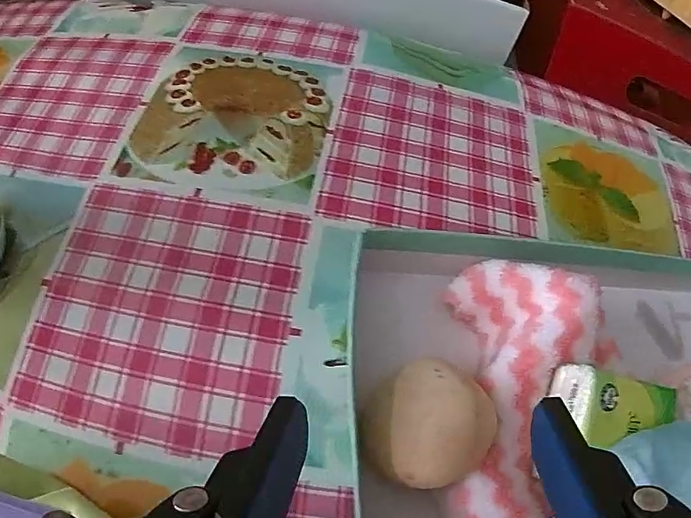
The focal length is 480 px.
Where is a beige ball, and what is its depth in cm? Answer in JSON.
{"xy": [428, 423], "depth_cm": 16.2}
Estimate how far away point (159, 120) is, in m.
0.237
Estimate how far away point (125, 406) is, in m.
0.166
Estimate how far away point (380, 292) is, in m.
0.215
